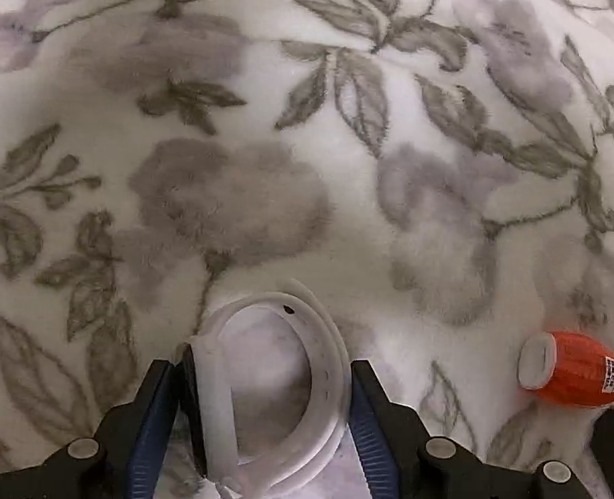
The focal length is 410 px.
what depth is point column 121, row 108 at Around 135 mm.
Estimate the real-world distance between point column 121, row 108 and point column 40, row 38. Around 64 mm.
What's the z-distance of point column 296, row 387 from the camera? Around 125 mm.
If you measured straight from point column 456, row 164 to point column 296, row 387 with a ruler, what would you get? Around 100 mm.
What distance is point column 402, row 398 from the camera at? Around 129 mm.
Point column 456, row 164 is how far from the camera? Around 148 mm.
